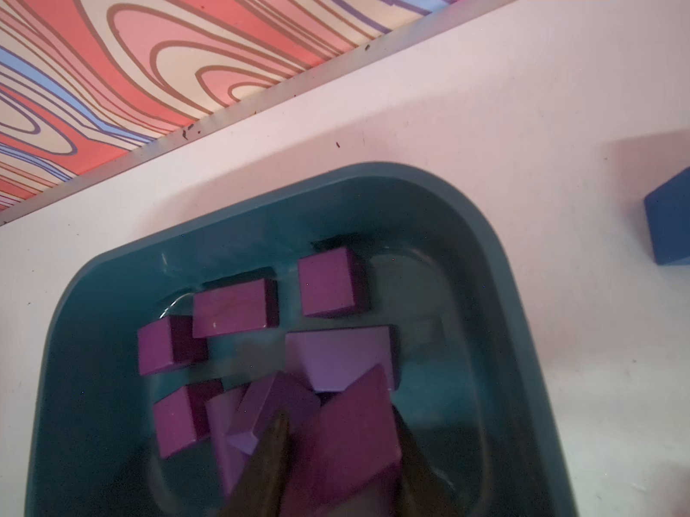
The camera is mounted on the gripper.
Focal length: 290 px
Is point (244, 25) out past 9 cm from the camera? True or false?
True
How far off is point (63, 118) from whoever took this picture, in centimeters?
About 26.6 cm
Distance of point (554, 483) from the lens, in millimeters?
About 77 mm
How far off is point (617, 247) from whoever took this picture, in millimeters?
About 136 mm
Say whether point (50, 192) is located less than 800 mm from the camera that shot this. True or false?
True
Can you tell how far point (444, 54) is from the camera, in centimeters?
About 18.5 cm
